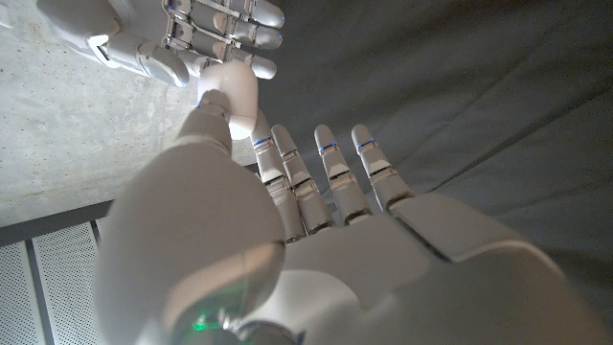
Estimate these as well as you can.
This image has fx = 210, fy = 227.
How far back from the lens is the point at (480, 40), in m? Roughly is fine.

Roughly 0.36 meters from the viewpoint.

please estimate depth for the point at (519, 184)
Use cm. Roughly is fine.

Roughly 37 centimeters from the viewpoint.

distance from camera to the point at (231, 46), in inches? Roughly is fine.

Looks like 8 inches.

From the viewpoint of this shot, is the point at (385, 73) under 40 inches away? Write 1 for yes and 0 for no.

1

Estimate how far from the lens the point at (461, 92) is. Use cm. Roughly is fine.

39 centimeters.

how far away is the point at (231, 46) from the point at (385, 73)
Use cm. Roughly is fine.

approx 38 centimeters

